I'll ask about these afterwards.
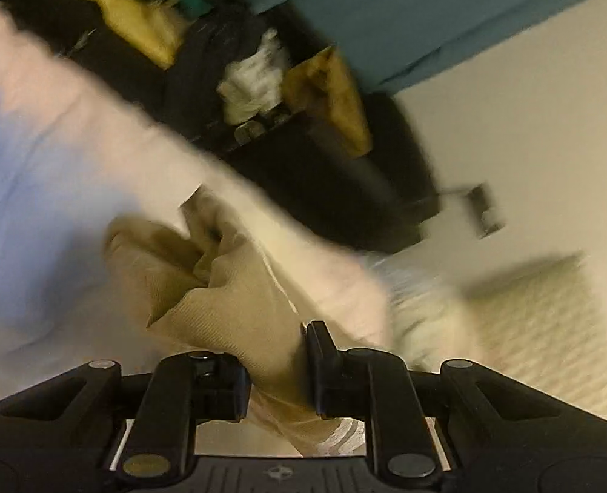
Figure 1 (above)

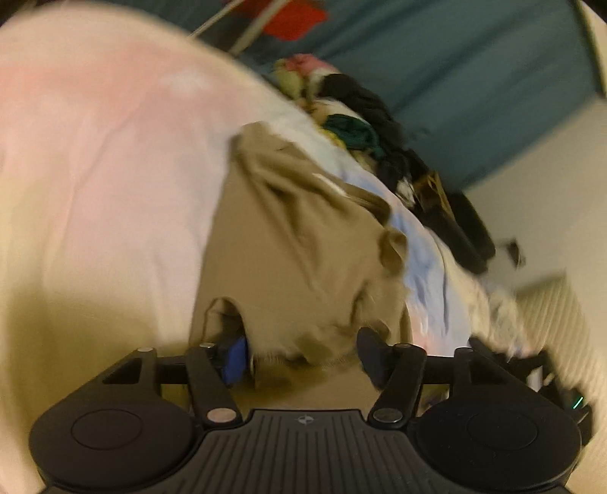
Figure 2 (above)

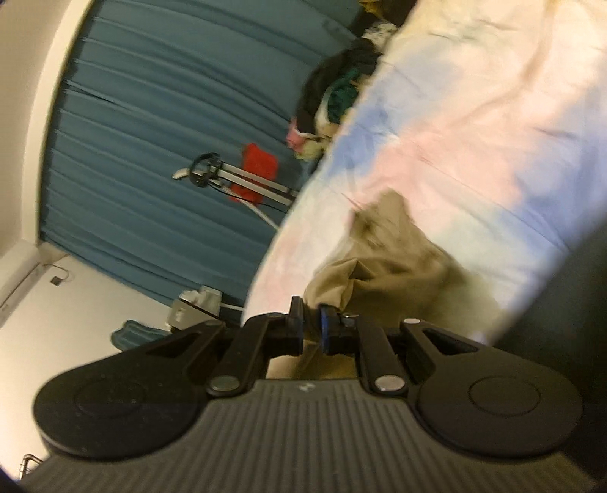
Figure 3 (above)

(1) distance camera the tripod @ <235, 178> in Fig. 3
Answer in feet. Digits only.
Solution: 4.2
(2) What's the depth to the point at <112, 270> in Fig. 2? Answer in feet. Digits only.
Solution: 0.5
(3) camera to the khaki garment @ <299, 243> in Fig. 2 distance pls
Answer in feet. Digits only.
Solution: 0.8
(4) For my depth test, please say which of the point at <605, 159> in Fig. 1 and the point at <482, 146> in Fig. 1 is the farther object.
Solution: point at <482, 146> in Fig. 1
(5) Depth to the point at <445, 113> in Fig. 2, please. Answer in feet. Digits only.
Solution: 4.3
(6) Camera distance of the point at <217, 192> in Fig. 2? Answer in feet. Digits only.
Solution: 0.7
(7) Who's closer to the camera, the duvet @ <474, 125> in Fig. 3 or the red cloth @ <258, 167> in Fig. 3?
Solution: duvet
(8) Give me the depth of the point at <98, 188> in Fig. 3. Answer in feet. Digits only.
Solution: 5.6
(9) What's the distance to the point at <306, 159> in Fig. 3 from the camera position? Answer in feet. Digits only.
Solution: 5.2
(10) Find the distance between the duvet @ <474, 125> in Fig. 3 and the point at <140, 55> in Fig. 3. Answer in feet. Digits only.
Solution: 6.4
